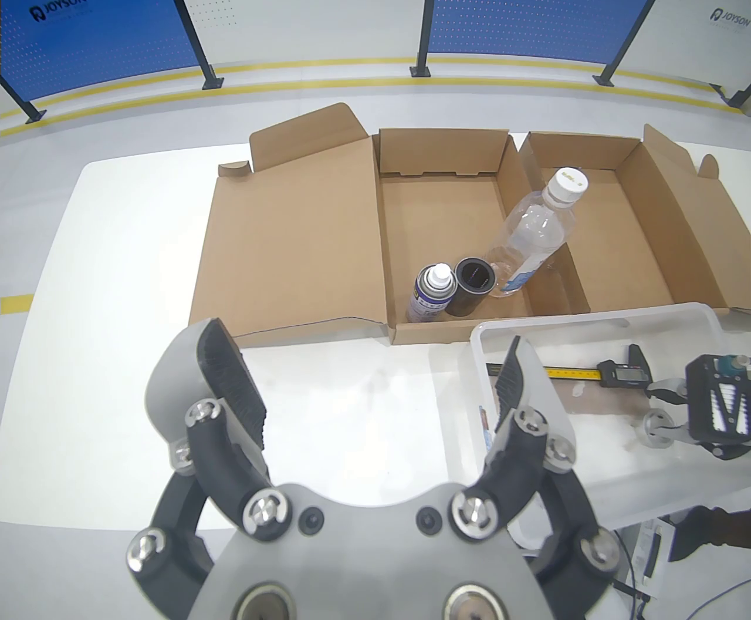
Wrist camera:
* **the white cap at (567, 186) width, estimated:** 0.029 m
